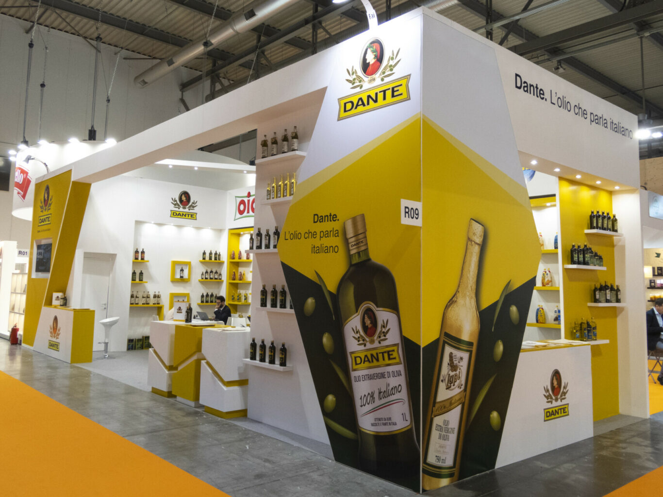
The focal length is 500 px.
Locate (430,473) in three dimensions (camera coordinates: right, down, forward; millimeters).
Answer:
(661, 1508, 3371)

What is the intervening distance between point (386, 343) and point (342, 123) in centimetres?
180

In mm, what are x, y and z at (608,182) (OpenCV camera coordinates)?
(3069, -733, 5574)

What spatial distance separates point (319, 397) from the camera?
13.6 ft

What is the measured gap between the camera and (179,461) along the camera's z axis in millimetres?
3752

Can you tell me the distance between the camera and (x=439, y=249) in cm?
354

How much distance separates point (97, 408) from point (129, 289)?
193 inches

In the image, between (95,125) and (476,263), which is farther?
(95,125)

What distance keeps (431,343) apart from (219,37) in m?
7.77

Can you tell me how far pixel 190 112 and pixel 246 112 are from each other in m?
1.16

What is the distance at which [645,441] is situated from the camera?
461 centimetres

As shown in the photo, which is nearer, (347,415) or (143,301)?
(347,415)

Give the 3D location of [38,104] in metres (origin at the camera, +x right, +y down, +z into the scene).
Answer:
(-6.99, -3.44, 12.01)

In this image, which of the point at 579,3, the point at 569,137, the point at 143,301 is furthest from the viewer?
the point at 143,301

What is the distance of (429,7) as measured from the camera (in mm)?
7324

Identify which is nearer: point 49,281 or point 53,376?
point 53,376

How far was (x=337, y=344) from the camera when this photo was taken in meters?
3.98

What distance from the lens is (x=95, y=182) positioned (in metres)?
9.63

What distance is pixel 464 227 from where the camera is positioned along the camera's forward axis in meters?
3.73

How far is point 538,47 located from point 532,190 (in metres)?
3.05

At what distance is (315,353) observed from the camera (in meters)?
4.18

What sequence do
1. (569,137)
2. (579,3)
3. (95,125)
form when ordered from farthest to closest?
(95,125) > (579,3) > (569,137)

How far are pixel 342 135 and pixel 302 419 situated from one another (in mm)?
2512
